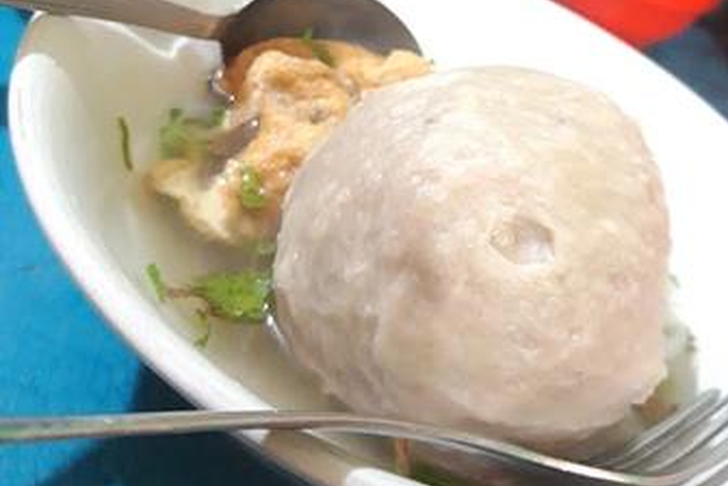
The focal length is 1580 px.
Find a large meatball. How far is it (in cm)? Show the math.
Position in the image: (479, 259)
Edge pixels: (284, 224), (666, 285)
Size in the image = √((666 − 284)² + (285 − 224)²) = 387 px
True size ≈ 9.6 cm
Distance = focal length × true size / size in the image = 1580 × 9.6 / 387 = 39.2 cm
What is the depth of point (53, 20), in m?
0.409
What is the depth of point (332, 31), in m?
0.479
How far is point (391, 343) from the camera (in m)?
0.381
